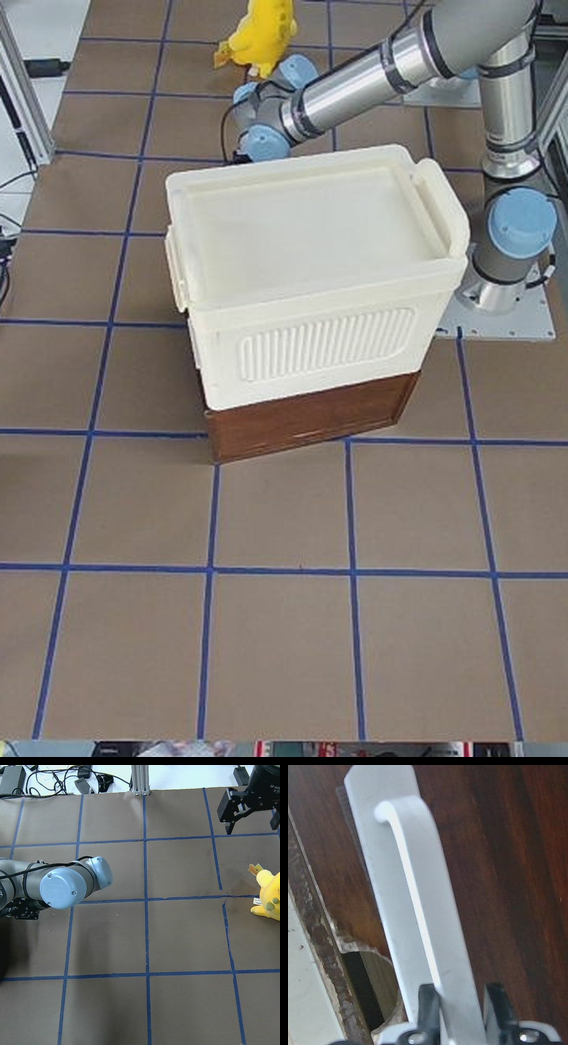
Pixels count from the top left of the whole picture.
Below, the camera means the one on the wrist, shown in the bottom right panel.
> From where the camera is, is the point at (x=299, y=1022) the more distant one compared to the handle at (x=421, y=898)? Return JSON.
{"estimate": true}
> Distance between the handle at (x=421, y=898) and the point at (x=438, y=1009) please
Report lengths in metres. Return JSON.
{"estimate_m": 0.038}
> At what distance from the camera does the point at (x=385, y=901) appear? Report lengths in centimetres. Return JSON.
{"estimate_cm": 15.9}
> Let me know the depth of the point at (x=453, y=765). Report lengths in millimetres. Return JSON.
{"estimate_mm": 235}
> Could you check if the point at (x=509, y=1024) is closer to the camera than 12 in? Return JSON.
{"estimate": true}
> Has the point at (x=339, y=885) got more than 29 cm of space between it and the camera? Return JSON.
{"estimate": false}
